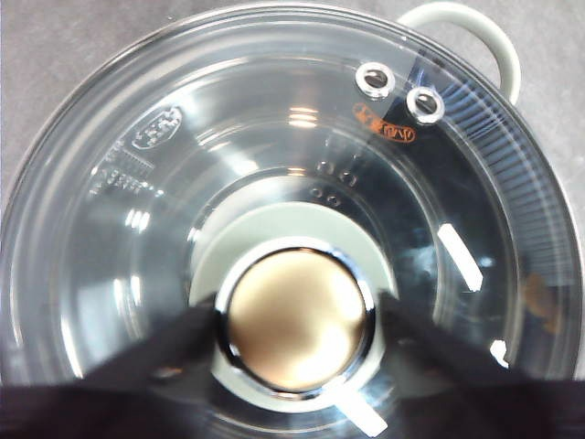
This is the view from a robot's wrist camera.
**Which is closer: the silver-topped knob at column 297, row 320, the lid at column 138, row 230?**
the silver-topped knob

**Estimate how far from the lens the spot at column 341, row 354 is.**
4.3 inches

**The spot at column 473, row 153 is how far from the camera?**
6.6 inches

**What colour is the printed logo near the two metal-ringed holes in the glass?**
Orange

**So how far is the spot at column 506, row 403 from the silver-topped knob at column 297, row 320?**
2.2 inches

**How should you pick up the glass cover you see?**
Grip the central knob and lift straight up

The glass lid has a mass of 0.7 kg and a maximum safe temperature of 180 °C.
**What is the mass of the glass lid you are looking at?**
The glass lid has a mass of 0.7 kg.

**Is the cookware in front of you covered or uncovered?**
Covered

